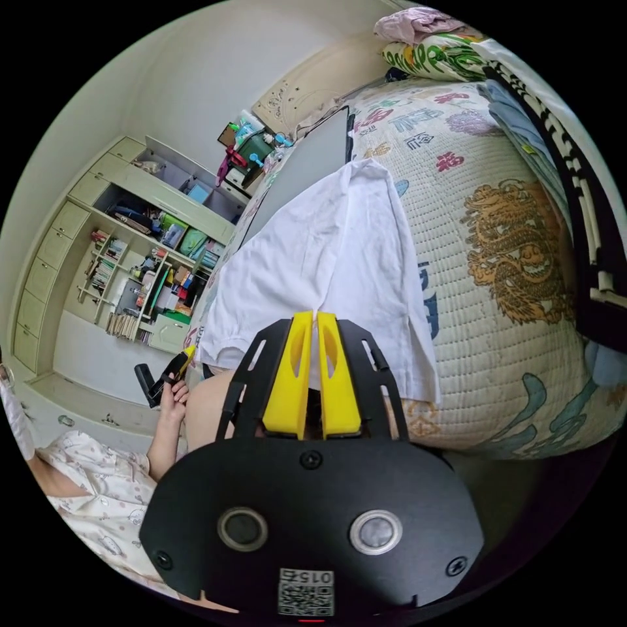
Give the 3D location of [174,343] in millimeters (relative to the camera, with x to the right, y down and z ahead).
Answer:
(-2986, 483, 3291)

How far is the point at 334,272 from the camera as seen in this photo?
38.1cm

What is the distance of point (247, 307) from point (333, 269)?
0.346 meters

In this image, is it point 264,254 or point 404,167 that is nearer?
point 404,167

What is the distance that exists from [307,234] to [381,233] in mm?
215

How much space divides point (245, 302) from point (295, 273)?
0.259 meters

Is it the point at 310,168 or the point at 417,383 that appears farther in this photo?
the point at 310,168

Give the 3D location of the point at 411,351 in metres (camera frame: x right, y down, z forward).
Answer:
(0.141, 0.044, 0.246)

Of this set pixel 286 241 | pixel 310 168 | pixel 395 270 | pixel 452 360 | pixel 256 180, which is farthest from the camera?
pixel 256 180

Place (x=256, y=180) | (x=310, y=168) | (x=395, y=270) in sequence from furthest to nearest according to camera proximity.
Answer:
(x=256, y=180) → (x=310, y=168) → (x=395, y=270)

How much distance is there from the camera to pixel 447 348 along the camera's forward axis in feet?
0.736

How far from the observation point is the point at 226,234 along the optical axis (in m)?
4.073

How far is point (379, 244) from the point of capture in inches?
13.55

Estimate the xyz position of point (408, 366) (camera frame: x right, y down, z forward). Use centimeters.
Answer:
(13.6, 6.6, 24.4)

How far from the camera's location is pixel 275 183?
1.174 meters

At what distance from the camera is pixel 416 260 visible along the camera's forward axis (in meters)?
0.285

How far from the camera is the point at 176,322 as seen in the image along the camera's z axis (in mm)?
3371

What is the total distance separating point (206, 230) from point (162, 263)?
4.252 ft

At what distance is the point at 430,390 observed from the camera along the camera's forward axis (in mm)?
218

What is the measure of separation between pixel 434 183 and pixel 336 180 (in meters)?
0.272

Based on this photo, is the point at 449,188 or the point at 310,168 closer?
the point at 449,188

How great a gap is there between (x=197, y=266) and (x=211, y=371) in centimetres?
313.1

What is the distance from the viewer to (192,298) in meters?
4.133
